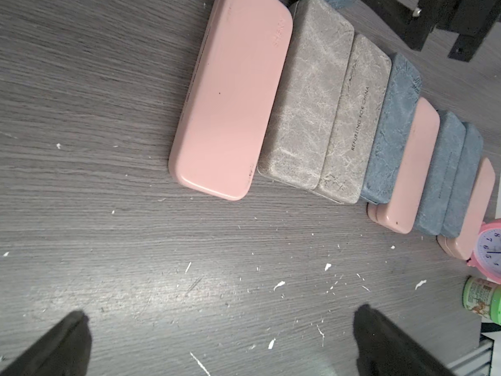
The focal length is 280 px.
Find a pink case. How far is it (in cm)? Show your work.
Location: (248, 32)
Edges: (192, 75), (274, 97)
Size in pixels = √((274 - 192)² + (97 - 75)²) = 85 px
Actual size ≈ 7.0 cm
Depth = focal length × actual size / size in pixels = 280 × 7.0 / 85 = 23.1 cm
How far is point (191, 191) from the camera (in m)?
0.241
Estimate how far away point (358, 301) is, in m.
0.371
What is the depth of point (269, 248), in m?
0.289
